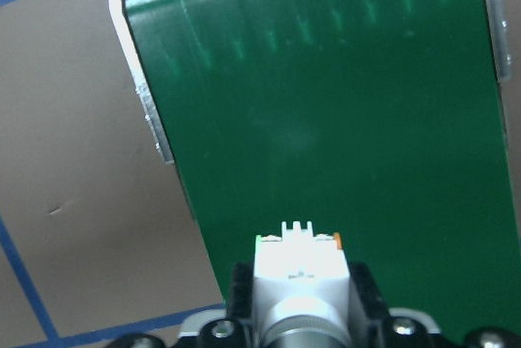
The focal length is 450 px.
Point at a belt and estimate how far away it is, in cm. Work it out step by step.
Pixel: (339, 107)
Edges: (188, 203), (503, 113)
Size in pixels = √((503 − 188)² + (203 − 113)²) = 328 px
Actual size ≈ 15.1 cm
Distance from the camera = focal length × actual size ÷ size in pixels = 450 × 15.1 ÷ 328 = 20.7 cm
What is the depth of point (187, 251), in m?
0.308
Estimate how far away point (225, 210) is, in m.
0.220
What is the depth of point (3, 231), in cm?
31.3
